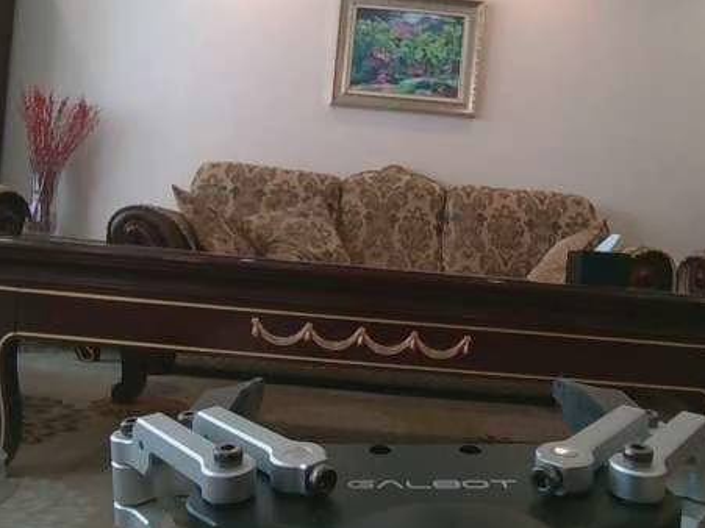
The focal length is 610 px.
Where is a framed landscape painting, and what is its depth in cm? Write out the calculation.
Position in the image: (410, 47)
Endpoints: (339, 46), (482, 59)
Apparent size = √((482 − 339)² + (59 − 46)²) = 144 px
Real size ≈ 79.3 cm
Depth = focal length × real size ÷ apparent size = 610 × 79.3 ÷ 144 = 335.9 cm
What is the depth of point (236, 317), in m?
1.266
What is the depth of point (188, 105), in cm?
338.0
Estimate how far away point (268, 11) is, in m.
3.396
